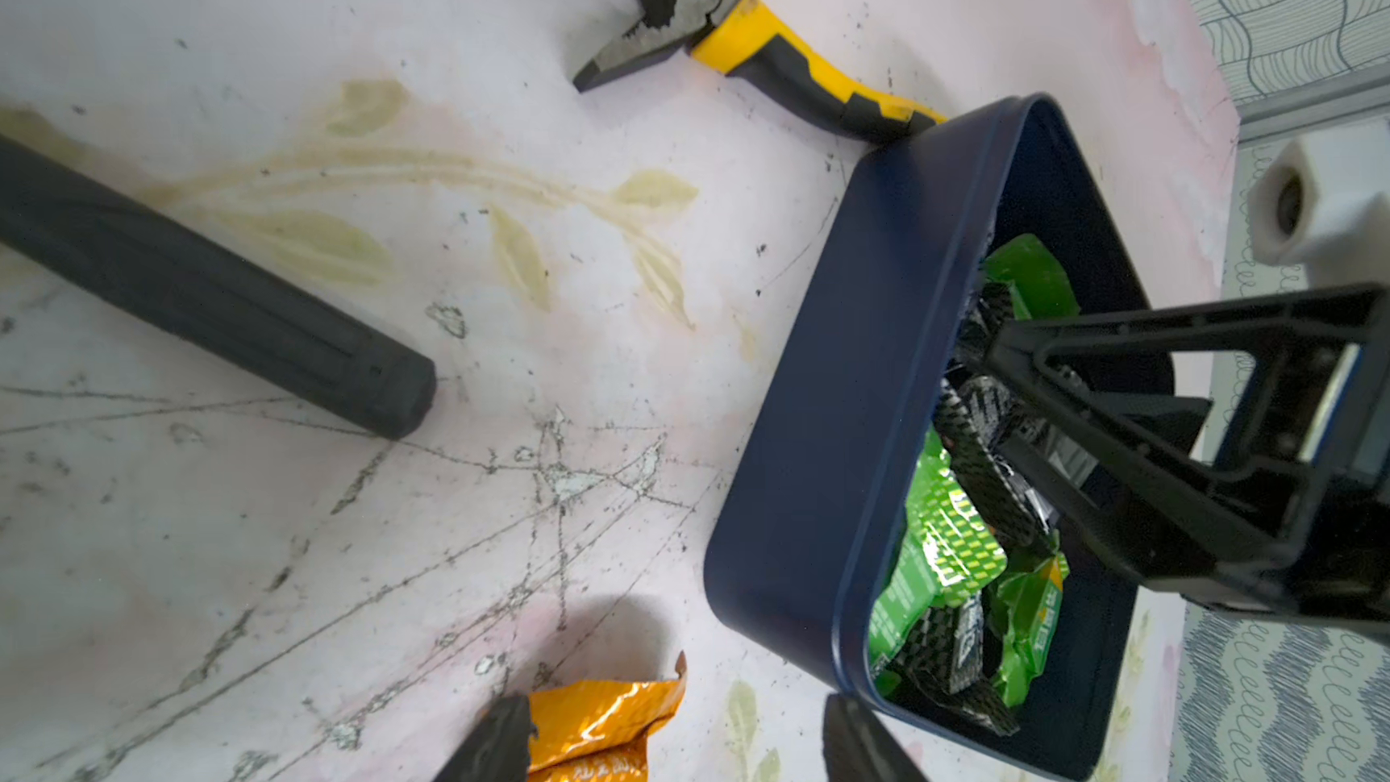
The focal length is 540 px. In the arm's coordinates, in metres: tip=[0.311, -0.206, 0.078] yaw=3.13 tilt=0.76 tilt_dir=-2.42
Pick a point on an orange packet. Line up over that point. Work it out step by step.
Orange packet: at (594, 719)
Going straight down, the gripper lands at: (544, 621)
Error right in the image ≈ 0.005 m
Error up in the image ≈ -0.019 m
Image right, in the arm's axes = (cos(yaw), sin(yaw)) = (cos(3.13), sin(3.13)) = (-1.000, 0.012)
Image up, in the arm's axes = (-sin(yaw), cos(yaw)) = (-0.012, -1.000)
Move = error right × image right + error up × image up = 0.005 × (-1.000, 0.012) + (-0.019) × (-0.012, -1.000) = (-0.005, 0.019) m
Goal = tip + move = (0.311, -0.206) + (-0.005, 0.019) = (0.306, -0.187) m
Length of the move = √((-0.005)² + 0.019²) = 0.01965 m
Already lined up (within 0.02 m)? 0.01965 < 0.02, so yes
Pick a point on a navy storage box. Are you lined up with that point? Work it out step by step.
Navy storage box: at (992, 178)
Going straight down, the gripper lands at: (544, 621)
Error right in the image ≈ 0.110 m
Error up in the image ≈ 0.115 m
Image right, in the arm's axes = (cos(yaw), sin(yaw)) = (cos(3.13), sin(3.13)) = (-1.000, 0.012)
Image up, in the arm's axes = (-sin(yaw), cos(yaw)) = (-0.012, -1.000)
Move = error right × image right + error up × image up = 0.110 × (-1.000, 0.012) + 0.115 × (-0.012, -1.000) = (-0.111, -0.114) m
Goal = tip + move = (0.311, -0.206) + (-0.111, -0.114) = (0.200, -0.320) m
Length of the move = √((-0.111)² + (-0.114)²) = 0.159 m
Lined up (within 0.02 m)? 0.159 ≥ 0.02, so no
